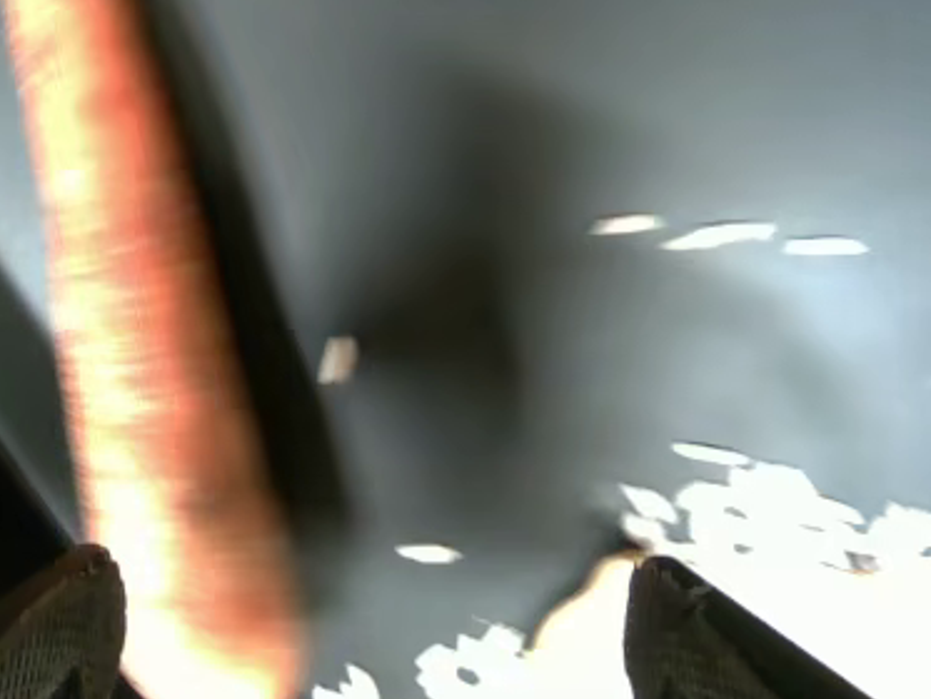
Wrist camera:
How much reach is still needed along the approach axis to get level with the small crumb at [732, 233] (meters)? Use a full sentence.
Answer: Ignoring sideways offset, the small crumb at [732, 233] is ahead of the fingertips along the gripper's pointing direction by 0.038m.
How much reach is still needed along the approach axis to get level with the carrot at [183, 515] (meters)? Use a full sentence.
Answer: Ignoring sideways offset, the carrot at [183, 515] is ahead of the fingertips along the gripper's pointing direction by 0.026m.
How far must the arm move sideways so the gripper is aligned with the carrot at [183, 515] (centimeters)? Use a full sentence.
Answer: Seen from the wrist camera, the carrot at [183, 515] is offset from the fingertips by 2.9cm to the left.
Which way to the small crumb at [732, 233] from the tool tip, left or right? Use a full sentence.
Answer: To line up with the small crumb at [732, 233], the gripper must shift right.
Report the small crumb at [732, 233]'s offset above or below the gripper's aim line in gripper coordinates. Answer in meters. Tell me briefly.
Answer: It's 0.030m up in the gripper's frame.
